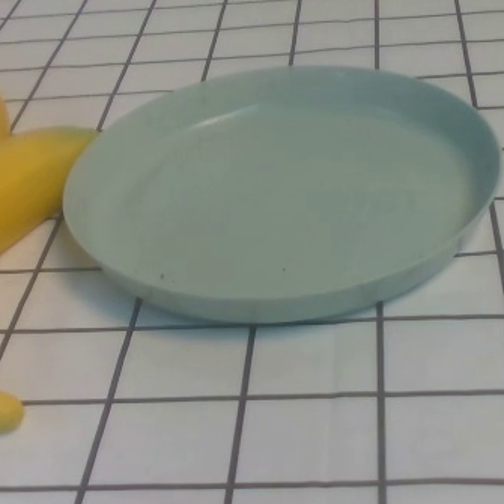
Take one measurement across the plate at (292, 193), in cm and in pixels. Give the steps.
Real span ≈ 18.1 cm
Edge pixels: (63, 208), (497, 182)
Span in the image = √((497 − 63)² + (208 − 182)²) = 435 px
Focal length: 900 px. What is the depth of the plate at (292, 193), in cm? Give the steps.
Distance = focal length × real span ÷ span in the image = 900 × 18.1 ÷ 435 = 37.4 cm
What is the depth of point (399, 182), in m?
0.403
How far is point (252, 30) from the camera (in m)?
0.549
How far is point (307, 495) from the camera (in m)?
0.284
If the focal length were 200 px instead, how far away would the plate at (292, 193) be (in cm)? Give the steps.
Distance = focal length × real span ÷ span in the image = 200 × 18.1 ÷ 435 = 8.3 cm
